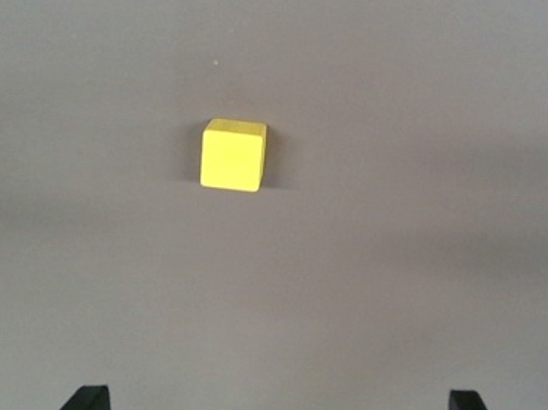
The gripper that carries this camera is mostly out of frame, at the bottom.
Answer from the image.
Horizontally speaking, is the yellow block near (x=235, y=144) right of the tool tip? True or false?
false

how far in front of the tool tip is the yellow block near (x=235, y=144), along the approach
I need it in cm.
32.4 cm

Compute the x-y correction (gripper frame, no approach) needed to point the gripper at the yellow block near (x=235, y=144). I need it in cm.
5.9 cm to the left / 6.5 cm up

